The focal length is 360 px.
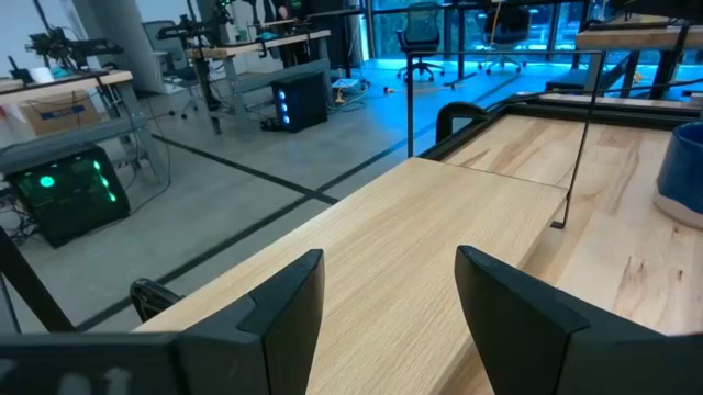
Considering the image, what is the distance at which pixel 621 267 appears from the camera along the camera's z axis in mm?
329

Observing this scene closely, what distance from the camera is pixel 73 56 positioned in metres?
2.46

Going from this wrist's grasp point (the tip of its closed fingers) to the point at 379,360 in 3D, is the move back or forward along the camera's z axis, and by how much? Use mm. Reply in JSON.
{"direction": "forward", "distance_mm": 109}

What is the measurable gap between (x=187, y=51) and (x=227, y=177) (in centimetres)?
156.8

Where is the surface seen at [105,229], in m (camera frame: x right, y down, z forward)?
(-1.622, 0.185, 2.295)

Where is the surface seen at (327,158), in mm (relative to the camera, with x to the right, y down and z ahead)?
(-227, -359, 2981)

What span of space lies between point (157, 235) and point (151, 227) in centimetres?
13.6

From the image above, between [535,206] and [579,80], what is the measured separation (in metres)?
2.64

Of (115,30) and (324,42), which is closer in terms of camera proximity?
(324,42)

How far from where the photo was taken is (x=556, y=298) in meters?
0.07

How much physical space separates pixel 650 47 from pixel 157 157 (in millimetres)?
3253

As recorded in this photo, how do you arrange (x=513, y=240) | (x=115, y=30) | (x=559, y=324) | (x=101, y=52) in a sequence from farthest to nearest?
(x=115, y=30)
(x=101, y=52)
(x=513, y=240)
(x=559, y=324)

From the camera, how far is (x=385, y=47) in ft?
17.80

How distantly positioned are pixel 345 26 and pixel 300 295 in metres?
5.21

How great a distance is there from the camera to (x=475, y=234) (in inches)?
12.81

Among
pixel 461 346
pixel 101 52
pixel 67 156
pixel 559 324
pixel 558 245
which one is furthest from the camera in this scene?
pixel 101 52

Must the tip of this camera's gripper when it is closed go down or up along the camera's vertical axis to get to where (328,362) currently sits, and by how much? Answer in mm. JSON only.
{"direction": "down", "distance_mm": 82}

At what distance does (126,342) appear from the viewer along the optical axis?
0.116ft

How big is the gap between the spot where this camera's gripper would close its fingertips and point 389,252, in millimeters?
204

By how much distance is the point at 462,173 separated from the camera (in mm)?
435

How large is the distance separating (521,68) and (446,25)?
116.9 cm

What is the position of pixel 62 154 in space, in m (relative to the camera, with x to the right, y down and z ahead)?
(-1.767, -0.286, 2.122)

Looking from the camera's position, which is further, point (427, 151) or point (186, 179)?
point (186, 179)

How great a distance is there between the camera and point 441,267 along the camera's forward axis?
289 millimetres

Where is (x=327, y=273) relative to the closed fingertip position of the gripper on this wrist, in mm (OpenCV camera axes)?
(-33, 41, 185)

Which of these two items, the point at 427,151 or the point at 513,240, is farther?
the point at 427,151

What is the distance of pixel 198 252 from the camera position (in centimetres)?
196.5
